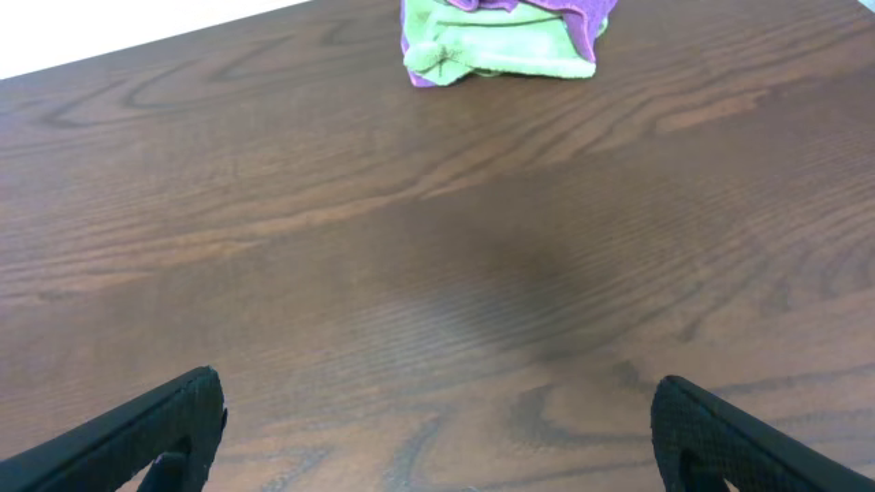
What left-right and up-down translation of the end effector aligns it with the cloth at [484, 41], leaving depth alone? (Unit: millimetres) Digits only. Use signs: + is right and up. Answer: 45, 72
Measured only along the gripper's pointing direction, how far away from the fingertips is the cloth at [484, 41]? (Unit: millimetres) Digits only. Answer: 382
